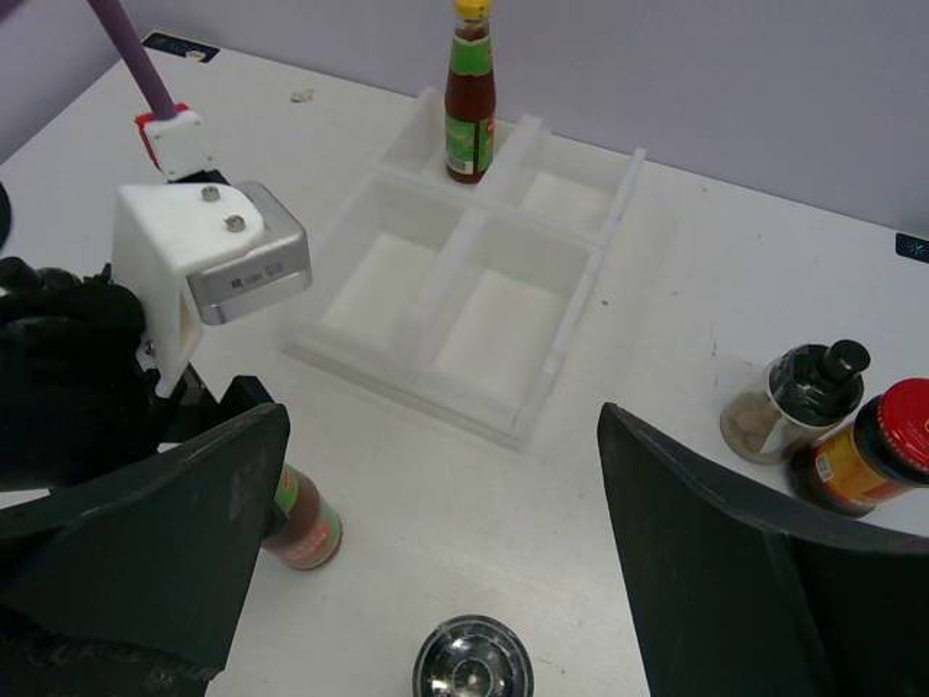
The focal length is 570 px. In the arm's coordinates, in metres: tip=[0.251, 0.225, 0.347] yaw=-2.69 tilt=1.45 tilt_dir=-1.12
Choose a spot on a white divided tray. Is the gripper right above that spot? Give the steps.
White divided tray: at (443, 304)
Spot straight below the gripper: (464, 610)
Error right in the picture ≈ -0.018 m
Error up in the picture ≈ 0.234 m
Picture right, in the arm's axes = (cos(yaw), sin(yaw)) = (cos(-2.69), sin(-2.69)) = (-0.900, -0.436)
Picture up, in the arm's axes = (-sin(yaw), cos(yaw)) = (0.436, -0.900)
Move = error right · picture right + error up · picture up = -0.018 · (-0.900, -0.436) + 0.234 · (0.436, -0.900) = (0.118, -0.203) m
Goal = tip + move = (0.251, 0.225) + (0.118, -0.203) = (0.369, 0.022) m
Length of the move = √(0.118² + (-0.203)²) = 0.235 m
Lined up (within 0.02 m)? 0.235 ≥ 0.02, so no
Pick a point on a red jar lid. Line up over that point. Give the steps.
Red jar lid: at (905, 405)
Spot straight below the gripper: (464, 610)
Error right in the picture ≈ 0.289 m
Error up in the picture ≈ 0.103 m
Picture right, in the arm's axes = (cos(yaw), sin(yaw)) = (cos(-2.69), sin(-2.69)) = (-0.900, -0.436)
Picture up, in the arm's axes = (-sin(yaw), cos(yaw)) = (0.436, -0.900)
Move = error right · picture right + error up · picture up = 0.289 · (-0.900, -0.436) + 0.103 · (0.436, -0.900) = (-0.215, -0.219) m
Goal = tip + move = (0.251, 0.225) + (-0.215, -0.219) = (0.036, 0.006) m
Length of the move = √((-0.215)² + (-0.219)²) = 0.307 m
Already lined up (within 0.02 m)? 0.307 ≥ 0.02, so no
